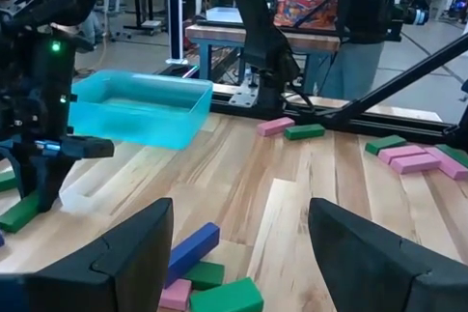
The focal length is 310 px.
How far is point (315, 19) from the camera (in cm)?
165.5
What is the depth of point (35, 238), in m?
0.35
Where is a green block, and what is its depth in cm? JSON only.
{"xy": [228, 302], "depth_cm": 27.2}
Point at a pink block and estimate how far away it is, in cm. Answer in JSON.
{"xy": [270, 127], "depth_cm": 57.8}
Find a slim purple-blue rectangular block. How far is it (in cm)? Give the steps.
Location: (200, 242)
Opposite edges: (179, 243), (197, 263)
Span in the image = sqrt((197 - 179)**2 + (263 - 243)**2) = 27 px
Actual span ~ 2.6 cm
Depth = focal length * actual span / span in the image = 310 * 2.6 / 27 = 29.9 cm
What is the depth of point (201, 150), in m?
0.53
